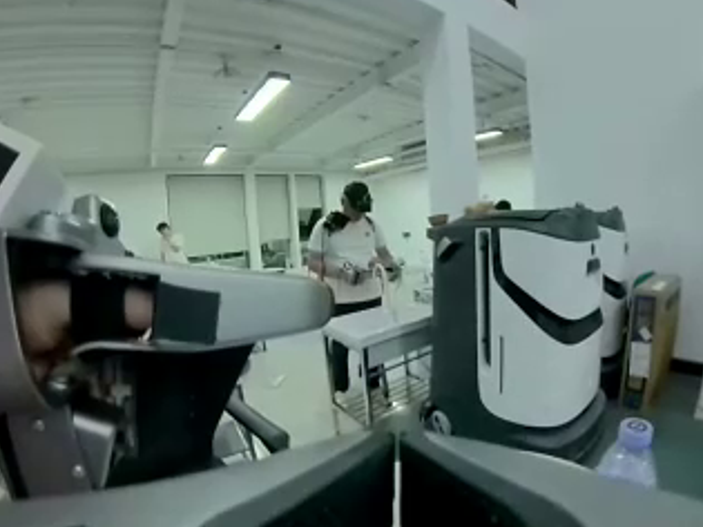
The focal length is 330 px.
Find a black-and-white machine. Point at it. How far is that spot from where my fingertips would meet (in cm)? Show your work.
Where the fingertips would meet: at (378, 423), depth ~ 10.7 cm
Black-and-white machine: at (530, 324), depth ~ 115.6 cm
Forward = object depth - fingertip depth = 115.6 - 10.7 = 104.9 cm
Right of the fingertips ~ 47.9 cm
Down from the fingertips ~ 16.0 cm
Straight-line distance = sqrt(forward**2 + right**2 + down**2) = sqrt(104.9**2 + 47.9**2 + 16.0**2) = 116.4 cm
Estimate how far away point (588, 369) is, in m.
1.224
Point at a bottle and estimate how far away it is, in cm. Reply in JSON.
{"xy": [628, 454], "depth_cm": 25.2}
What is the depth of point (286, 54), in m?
2.521
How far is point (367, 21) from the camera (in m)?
2.197
